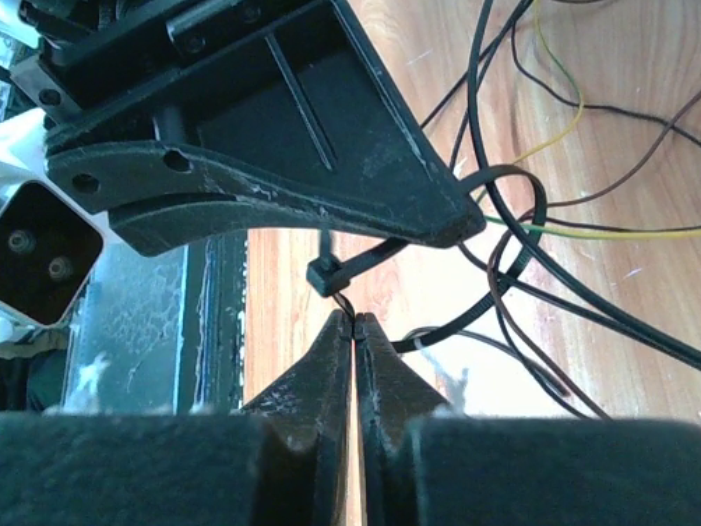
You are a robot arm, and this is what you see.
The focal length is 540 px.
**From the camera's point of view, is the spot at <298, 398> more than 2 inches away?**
Yes.

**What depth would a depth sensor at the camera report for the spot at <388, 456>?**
1.6 inches.

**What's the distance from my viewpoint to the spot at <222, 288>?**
19.8 inches.

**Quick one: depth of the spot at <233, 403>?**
17.6 inches.

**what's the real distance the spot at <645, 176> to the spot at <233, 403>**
13.7 inches.

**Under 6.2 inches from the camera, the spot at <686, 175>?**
No.

